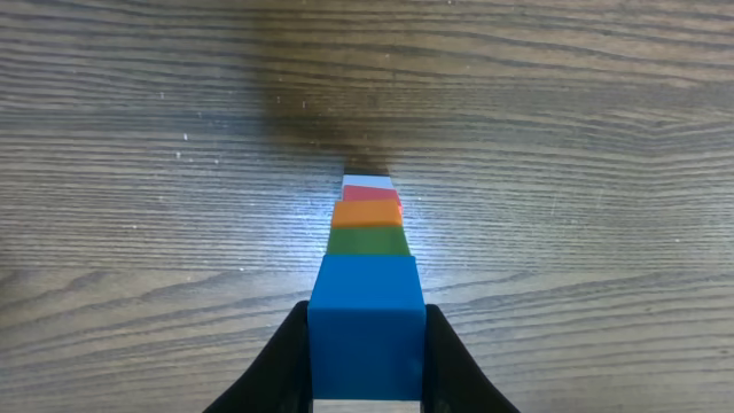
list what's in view colored blocks, black gripper fingers, wood-grain surface
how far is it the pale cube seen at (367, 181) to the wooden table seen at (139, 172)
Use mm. 126 mm
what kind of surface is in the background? It's a brownish surface with a wood grain pattern.
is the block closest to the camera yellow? No, the block closest to the camera is blue.
